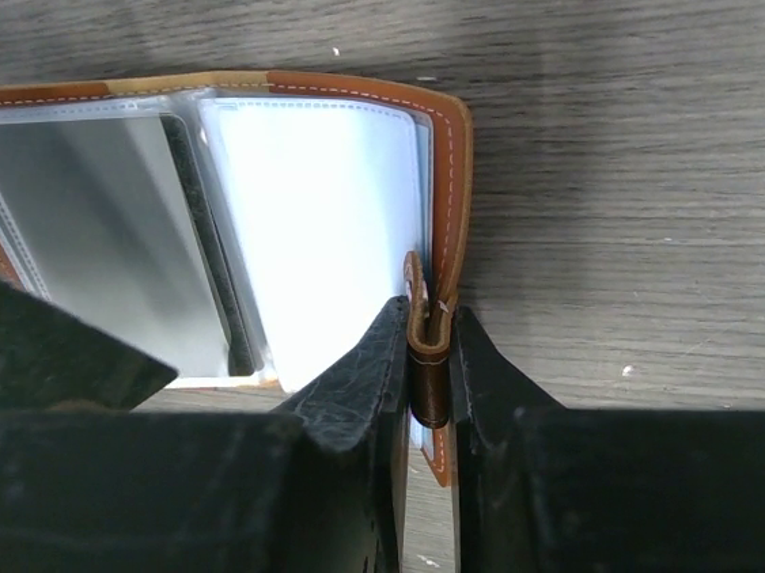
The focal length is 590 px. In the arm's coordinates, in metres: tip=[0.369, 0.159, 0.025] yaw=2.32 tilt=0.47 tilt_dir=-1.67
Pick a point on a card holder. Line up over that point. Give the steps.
Card holder: at (52, 196)
Where the gripper would land: (445, 290)
Gap right in the picture ≈ -0.104 m
Gap up in the picture ≈ 0.023 m
Picture right, in the arm's axes = (cos(yaw), sin(yaw)) = (cos(2.32), sin(2.32)) = (-0.681, 0.732)
Picture up, in the arm's axes = (-sin(yaw), cos(yaw)) = (-0.732, -0.681)
Move = gap right * picture right + gap up * picture up = -0.104 * (-0.681, 0.732) + 0.023 * (-0.732, -0.681) = (0.054, -0.092) m
New position = tip + move = (0.369, 0.159) + (0.054, -0.092) = (0.423, 0.067) m
Distance to move = sqrt(0.054^2 + (-0.092)^2) = 0.107 m
Already lined up (within 0.02 m)? 0.107 >= 0.02, so no
